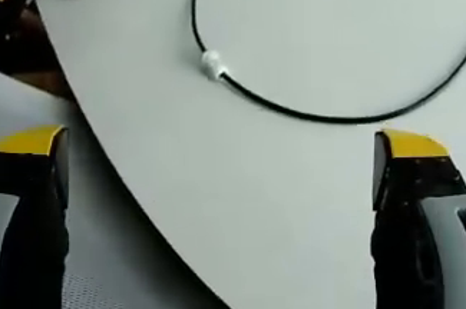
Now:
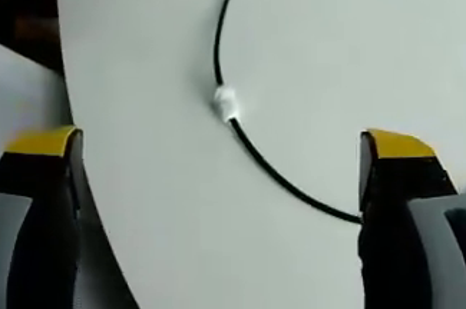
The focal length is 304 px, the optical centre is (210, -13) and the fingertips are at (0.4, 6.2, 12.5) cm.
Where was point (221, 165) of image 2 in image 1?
[221, 111]
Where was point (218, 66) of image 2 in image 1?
[199, 38]
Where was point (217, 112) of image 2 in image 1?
[208, 73]
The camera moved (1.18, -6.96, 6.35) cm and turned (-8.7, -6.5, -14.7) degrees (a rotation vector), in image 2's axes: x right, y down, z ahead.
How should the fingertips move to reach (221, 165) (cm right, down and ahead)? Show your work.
Same point in image 1: (221, 111)
Lens distortion: too large to triangulate
Depth: about 22.6 cm
Right of the camera: about 0.9 cm
Down from the camera: about 15.0 cm
Offset = (right, down, depth) - fingertips = (0.9, 15.0, 22.6) - (0.4, 6.2, 12.5) = (0.5, 8.8, 10.1) cm
Is that point where the fingertips would close? no
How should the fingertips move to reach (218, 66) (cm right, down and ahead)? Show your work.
Same point in image 1: (199, 38)
Lens distortion: small
Without the rotation = (199, 38) rotated by (8.7, 6.5, 14.7) degrees = (227, -8)
Parallax in y = -8 - 66 = -74 px
Pixels from centre = -8 - (-13) = 5 px
Depth = (focal length * move down - pixels from centre * move ahead) / parallax = (304 * (-6.96) - 5 * 6.35) / (-74) = (-2115.84 - 31.75) / (-74) = -2147.59 / (-74) = 29.0 cm
Right of the camera = (x - centre x) * depth / focal length = (218 - 210) * 29.0 / 304 = 0.8 cm
Down from the camera = (y - centre y) * depth / focal length = (66 - (-13)) * 29.0 / 304 = 7.5 cm
Offset = (right, down, depth) - fingertips = (0.8, 7.5, 29.0) - (0.4, 6.2, 12.5) = (0.4, 1.3, 16.5) cm
Is that point where the fingertips would close? no
